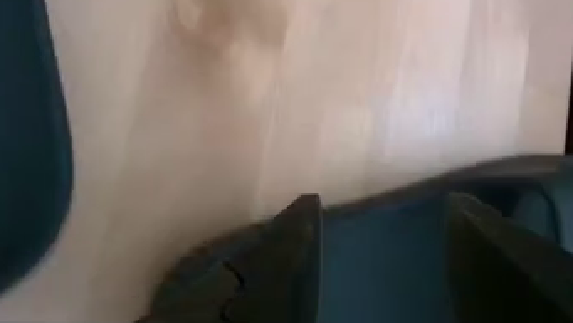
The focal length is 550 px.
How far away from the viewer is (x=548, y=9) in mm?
273

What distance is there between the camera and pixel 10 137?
14.6cm

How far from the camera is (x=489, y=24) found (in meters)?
0.25

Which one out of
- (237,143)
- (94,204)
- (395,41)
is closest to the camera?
(94,204)

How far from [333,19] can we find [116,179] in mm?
97

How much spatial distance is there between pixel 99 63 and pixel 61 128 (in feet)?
0.07

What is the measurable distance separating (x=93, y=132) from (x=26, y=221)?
29 millimetres

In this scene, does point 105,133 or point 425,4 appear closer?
point 105,133

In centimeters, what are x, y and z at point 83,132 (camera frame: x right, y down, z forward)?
(-5.8, -0.9, 15.8)

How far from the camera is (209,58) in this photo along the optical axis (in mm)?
177

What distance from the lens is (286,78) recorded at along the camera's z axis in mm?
192

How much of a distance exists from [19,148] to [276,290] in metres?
0.10

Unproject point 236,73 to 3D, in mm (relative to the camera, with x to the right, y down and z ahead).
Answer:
(-17, -30, 182)

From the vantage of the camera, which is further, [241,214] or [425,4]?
[425,4]

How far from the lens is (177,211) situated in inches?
6.85

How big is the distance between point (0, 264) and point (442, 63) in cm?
18.1

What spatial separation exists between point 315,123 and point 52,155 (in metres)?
0.09

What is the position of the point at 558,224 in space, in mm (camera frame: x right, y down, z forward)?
(95, 22, 186)

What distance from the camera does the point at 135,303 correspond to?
16.9 centimetres

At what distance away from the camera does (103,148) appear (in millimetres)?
161

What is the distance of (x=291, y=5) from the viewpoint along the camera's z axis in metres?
0.19

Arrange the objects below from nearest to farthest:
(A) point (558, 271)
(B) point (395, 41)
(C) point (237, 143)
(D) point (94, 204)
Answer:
1. (A) point (558, 271)
2. (D) point (94, 204)
3. (C) point (237, 143)
4. (B) point (395, 41)

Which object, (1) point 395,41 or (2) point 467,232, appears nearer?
(2) point 467,232
